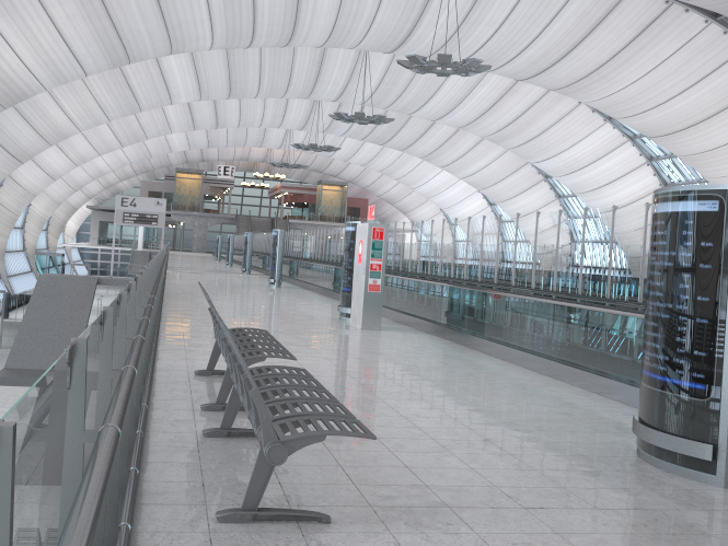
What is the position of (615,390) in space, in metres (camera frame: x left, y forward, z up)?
(-2.51, 9.65, -1.17)

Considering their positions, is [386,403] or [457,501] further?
[386,403]

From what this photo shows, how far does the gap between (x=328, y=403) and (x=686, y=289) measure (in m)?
2.52

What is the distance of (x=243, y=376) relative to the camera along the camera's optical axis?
4.89 m

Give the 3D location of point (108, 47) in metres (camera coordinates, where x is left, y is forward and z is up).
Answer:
(11.58, 44.12, 10.25)

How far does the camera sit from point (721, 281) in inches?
236

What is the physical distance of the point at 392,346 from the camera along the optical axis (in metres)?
13.8

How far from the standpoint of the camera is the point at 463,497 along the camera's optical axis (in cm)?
532

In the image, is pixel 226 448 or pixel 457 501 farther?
pixel 226 448

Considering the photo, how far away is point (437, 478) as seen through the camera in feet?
18.8

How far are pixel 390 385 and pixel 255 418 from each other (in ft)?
16.2

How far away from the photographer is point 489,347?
13489mm

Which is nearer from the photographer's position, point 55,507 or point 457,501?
point 55,507

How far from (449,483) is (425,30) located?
42.9m

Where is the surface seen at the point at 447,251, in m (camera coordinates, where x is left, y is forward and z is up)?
(-1.87, 21.70, 0.49)

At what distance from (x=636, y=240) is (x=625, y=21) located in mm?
34546

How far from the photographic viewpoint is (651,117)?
50930 millimetres

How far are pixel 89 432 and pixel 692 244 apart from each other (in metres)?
4.98

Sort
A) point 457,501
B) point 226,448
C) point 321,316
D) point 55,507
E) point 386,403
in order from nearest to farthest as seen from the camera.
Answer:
point 55,507, point 457,501, point 226,448, point 386,403, point 321,316

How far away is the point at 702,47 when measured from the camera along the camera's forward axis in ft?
148

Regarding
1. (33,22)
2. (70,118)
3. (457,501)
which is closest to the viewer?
(457,501)

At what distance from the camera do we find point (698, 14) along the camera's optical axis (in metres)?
43.3

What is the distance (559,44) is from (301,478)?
43.8 metres
